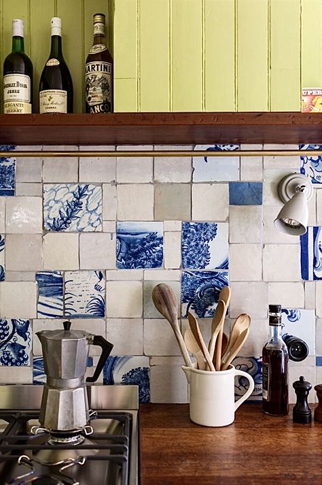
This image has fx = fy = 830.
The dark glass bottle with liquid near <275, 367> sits 1.96 m from the camera.
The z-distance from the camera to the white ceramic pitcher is 1.89 m.
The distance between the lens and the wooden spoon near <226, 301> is 2.00 m.
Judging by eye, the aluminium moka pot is 1.84 m from the camera.
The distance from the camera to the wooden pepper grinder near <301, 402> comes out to 1.92 m.
